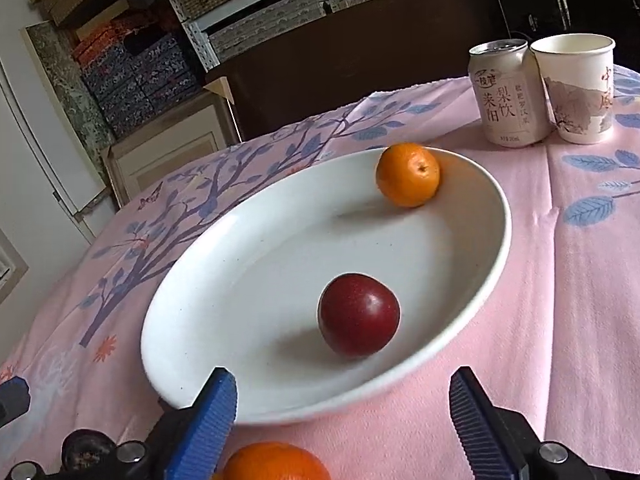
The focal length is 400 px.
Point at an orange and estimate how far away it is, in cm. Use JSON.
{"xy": [407, 173], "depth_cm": 27.3}
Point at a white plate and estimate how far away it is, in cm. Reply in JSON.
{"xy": [265, 284], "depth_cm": 29.3}
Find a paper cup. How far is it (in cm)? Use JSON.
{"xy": [578, 86], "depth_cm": 24.5}
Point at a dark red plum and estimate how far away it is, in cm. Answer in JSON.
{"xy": [359, 313], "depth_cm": 18.1}
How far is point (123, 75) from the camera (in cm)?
125.6
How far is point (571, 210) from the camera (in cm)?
22.8
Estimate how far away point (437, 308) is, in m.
0.211
